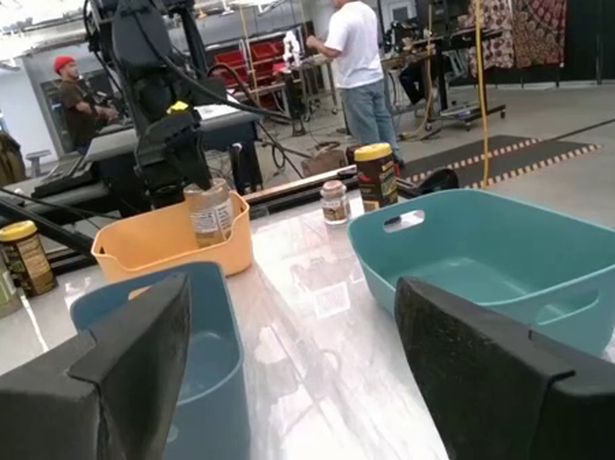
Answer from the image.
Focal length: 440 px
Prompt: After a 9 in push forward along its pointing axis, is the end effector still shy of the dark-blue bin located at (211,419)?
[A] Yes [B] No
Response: B

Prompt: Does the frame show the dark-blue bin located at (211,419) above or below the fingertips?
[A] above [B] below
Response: B

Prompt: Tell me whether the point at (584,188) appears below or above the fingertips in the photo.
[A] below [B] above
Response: B

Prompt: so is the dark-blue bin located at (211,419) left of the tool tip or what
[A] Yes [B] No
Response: A

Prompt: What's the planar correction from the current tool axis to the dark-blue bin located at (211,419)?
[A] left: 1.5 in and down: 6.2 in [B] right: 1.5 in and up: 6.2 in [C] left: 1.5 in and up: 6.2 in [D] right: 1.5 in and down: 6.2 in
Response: A

